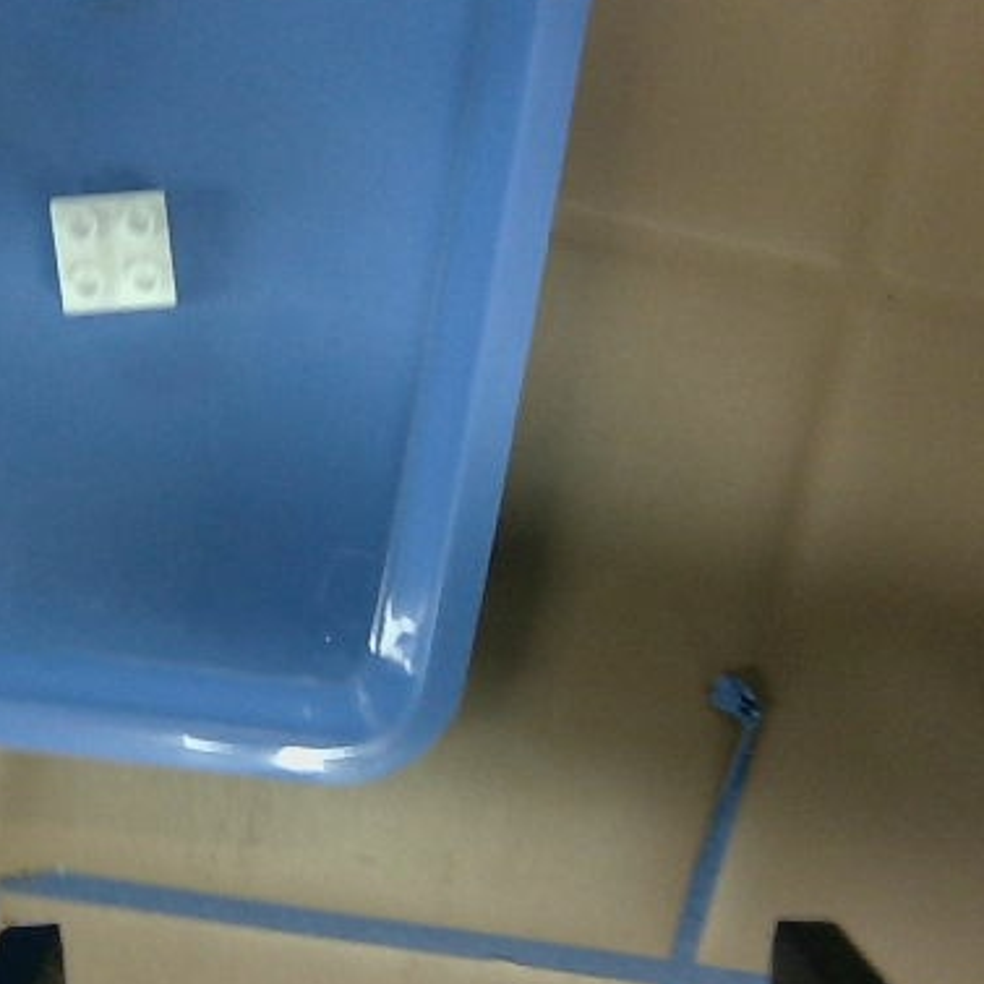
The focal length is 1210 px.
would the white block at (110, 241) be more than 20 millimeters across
yes
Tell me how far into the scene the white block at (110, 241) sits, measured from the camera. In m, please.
0.341 meters
